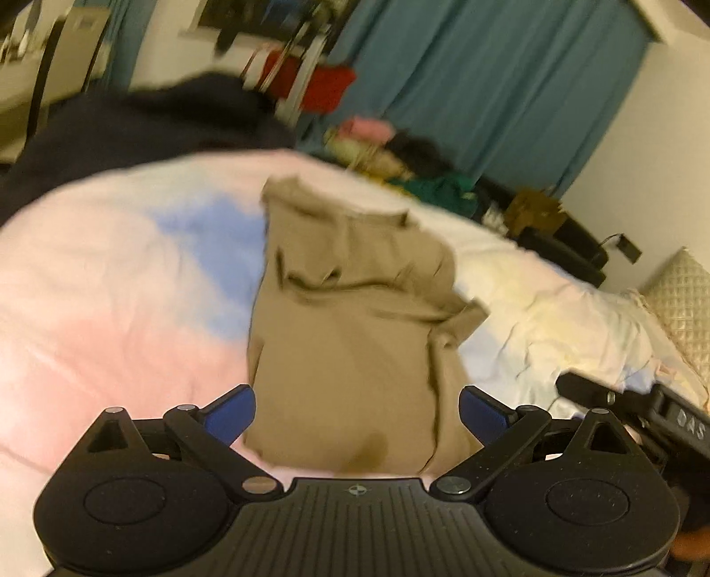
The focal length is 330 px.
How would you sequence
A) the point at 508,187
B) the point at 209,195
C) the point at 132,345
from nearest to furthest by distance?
1. the point at 132,345
2. the point at 209,195
3. the point at 508,187

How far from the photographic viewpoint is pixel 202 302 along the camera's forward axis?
245 mm

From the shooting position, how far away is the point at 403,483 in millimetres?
60

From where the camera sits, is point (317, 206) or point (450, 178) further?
point (450, 178)

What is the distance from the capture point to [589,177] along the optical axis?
1586 mm

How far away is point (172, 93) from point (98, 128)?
0.412 ft

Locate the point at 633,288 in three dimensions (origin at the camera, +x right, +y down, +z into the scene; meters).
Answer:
(1.428, -0.110, 1.265)

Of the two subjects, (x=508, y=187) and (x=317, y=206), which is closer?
(x=317, y=206)

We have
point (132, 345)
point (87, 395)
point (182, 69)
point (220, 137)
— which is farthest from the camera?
point (182, 69)

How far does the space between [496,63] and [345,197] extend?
1519 millimetres

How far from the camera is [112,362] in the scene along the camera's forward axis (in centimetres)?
17.9

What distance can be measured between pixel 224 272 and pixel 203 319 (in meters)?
0.054

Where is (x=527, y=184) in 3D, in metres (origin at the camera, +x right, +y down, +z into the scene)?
(1.041, -0.755, 1.720)

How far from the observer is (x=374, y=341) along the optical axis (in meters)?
0.276

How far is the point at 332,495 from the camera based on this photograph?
0.188 feet

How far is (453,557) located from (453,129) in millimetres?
1800

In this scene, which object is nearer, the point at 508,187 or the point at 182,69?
the point at 182,69

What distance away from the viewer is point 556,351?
0.405 m

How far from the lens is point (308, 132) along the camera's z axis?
131.9cm

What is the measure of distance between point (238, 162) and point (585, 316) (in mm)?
703

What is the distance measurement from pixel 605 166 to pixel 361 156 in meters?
1.555

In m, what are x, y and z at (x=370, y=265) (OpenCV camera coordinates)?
(0.015, -0.045, 0.342)

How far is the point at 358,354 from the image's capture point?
0.260 meters
